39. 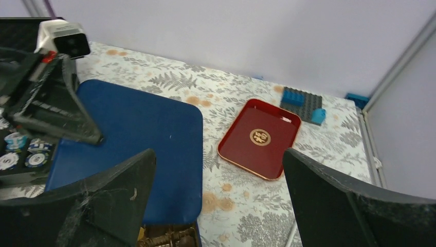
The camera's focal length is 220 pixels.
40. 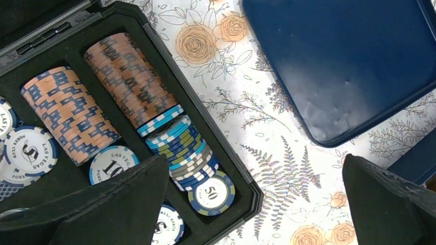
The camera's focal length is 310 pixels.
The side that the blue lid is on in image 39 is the left.
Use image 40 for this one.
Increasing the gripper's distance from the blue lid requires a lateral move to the left.
